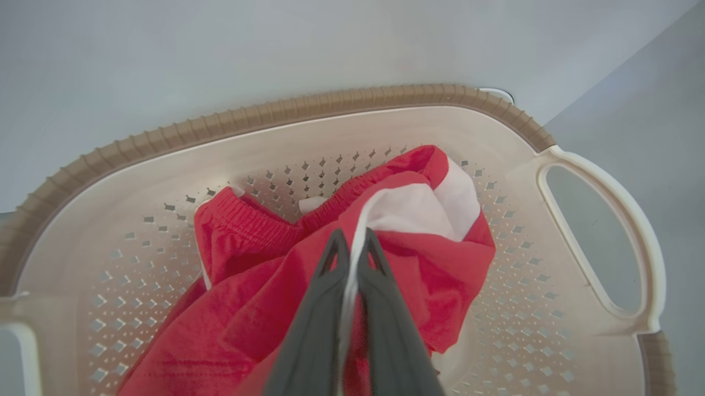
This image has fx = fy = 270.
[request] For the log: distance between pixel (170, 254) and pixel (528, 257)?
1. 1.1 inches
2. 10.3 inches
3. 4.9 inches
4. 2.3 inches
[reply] 2
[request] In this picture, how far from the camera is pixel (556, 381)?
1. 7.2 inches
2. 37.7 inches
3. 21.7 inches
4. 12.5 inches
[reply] 1
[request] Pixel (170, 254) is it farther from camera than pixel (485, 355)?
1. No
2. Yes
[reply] 1
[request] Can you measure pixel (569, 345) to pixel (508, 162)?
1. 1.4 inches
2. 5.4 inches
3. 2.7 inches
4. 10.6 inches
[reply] 2
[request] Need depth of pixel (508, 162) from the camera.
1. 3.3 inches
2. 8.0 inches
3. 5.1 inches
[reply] 2
